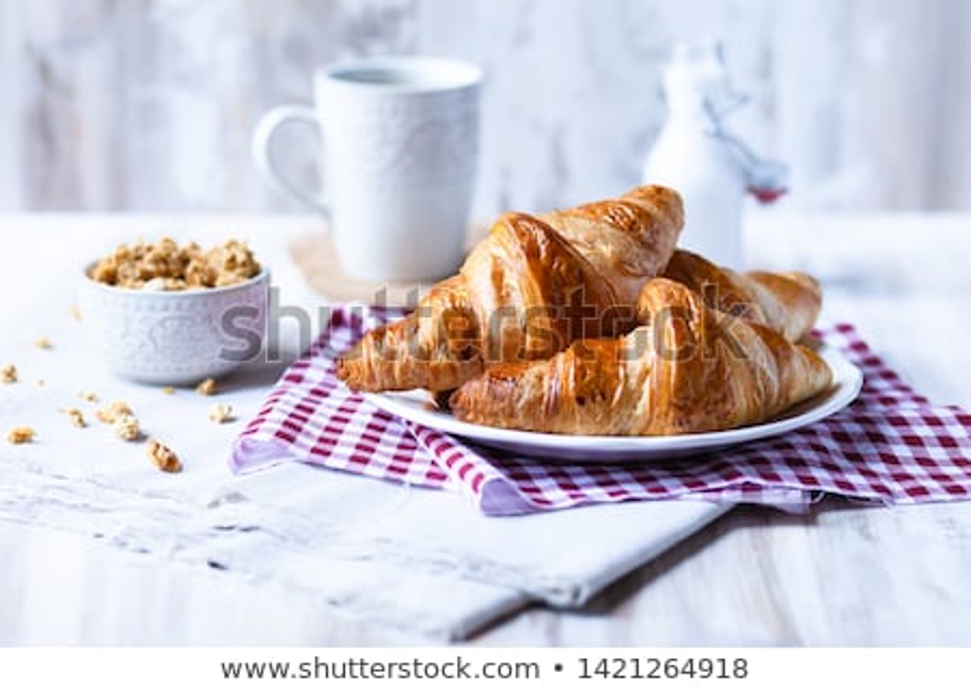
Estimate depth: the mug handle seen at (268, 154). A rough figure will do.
Depth: 116 centimetres.
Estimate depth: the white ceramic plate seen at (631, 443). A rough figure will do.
Depth: 86 centimetres.
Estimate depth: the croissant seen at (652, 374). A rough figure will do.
Depth: 87 centimetres.
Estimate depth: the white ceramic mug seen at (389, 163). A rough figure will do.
Depth: 113 centimetres.
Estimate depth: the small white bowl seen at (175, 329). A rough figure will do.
Depth: 98 centimetres.
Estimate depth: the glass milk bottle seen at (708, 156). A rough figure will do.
Depth: 111 centimetres.
